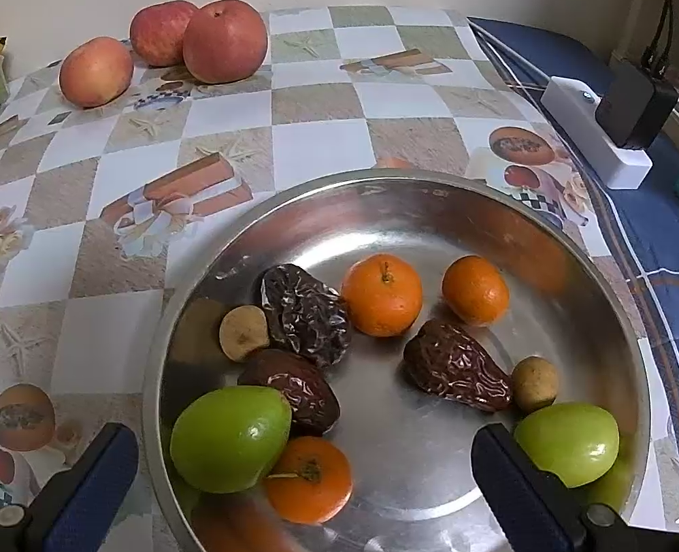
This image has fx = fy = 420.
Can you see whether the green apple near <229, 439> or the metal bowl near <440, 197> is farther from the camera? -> metal bowl
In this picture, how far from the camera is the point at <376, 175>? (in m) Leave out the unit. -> 0.229
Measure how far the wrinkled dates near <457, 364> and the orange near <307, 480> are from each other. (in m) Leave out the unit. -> 0.081
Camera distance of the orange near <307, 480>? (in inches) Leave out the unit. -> 5.7
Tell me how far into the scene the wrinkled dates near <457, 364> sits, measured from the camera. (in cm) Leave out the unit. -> 17.6
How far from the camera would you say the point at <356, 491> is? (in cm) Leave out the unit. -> 17.0
